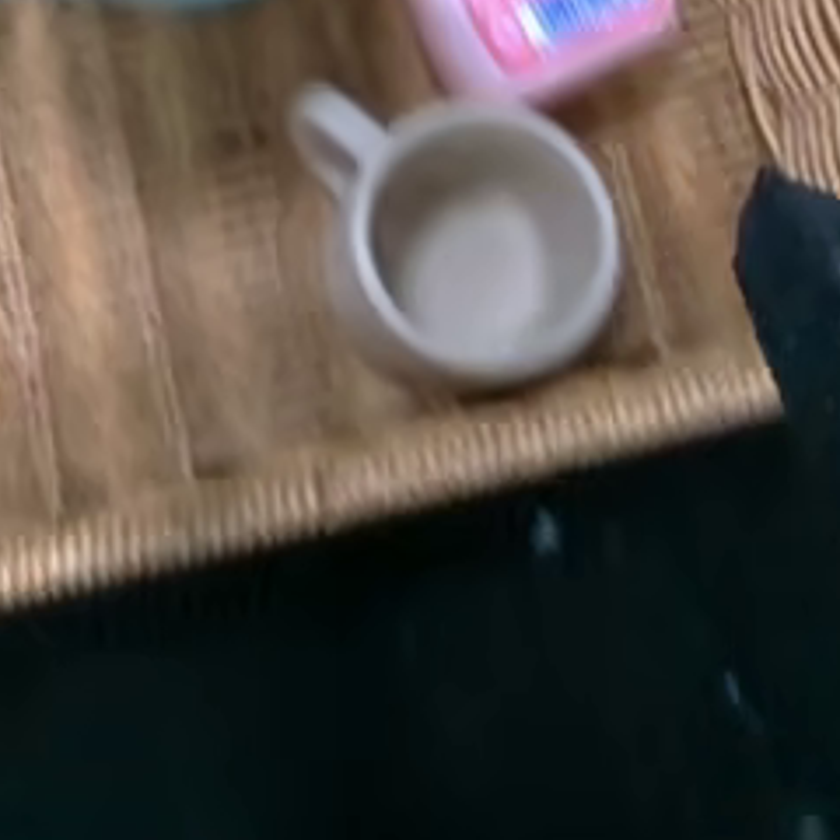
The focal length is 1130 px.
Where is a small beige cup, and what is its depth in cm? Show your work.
Pixel: (474, 239)
Edges: (339, 230), (617, 261)
Apparent size = √((617 − 339)² + (261 − 230)²) = 280 px
True size ≈ 5.6 cm
Distance = focal length × true size ÷ apparent size = 1130 × 5.6 ÷ 280 = 22.6 cm
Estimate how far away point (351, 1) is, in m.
0.272
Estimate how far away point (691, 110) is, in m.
0.273
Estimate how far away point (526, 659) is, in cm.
25.9
